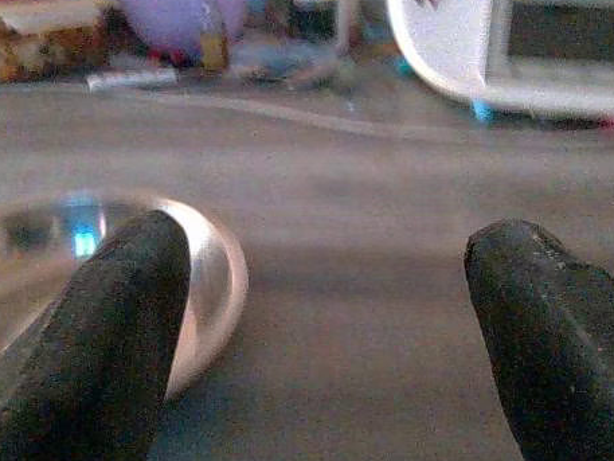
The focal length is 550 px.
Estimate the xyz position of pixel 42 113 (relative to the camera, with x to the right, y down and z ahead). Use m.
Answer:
(-0.208, -0.092, 0.415)

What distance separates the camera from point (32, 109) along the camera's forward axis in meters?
0.420

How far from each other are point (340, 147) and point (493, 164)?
0.325 ft

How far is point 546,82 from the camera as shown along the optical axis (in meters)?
0.397

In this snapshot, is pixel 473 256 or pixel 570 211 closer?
pixel 473 256

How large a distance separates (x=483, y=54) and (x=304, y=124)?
0.472ft

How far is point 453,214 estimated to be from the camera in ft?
0.965

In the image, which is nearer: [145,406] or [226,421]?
[145,406]

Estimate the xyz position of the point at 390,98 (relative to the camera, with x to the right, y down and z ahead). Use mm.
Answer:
(68, -108, 445)

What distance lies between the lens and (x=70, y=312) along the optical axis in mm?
66

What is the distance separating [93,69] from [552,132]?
15.96 inches

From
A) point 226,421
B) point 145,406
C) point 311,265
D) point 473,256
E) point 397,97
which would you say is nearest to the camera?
point 145,406

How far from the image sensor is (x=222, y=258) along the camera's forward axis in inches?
8.84

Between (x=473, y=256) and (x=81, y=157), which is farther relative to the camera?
(x=81, y=157)

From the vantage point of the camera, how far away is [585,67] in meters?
0.393

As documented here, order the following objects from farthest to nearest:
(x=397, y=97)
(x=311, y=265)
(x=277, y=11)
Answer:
(x=277, y=11)
(x=397, y=97)
(x=311, y=265)

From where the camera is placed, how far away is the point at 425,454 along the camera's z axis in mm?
168

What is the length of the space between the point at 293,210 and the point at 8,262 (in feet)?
0.458

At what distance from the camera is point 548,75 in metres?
0.397

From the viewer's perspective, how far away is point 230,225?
0.276m

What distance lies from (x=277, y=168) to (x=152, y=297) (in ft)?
0.870

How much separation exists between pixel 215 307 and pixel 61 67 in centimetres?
40.5

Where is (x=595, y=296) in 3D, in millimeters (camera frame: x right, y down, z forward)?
(37, 8, 72)
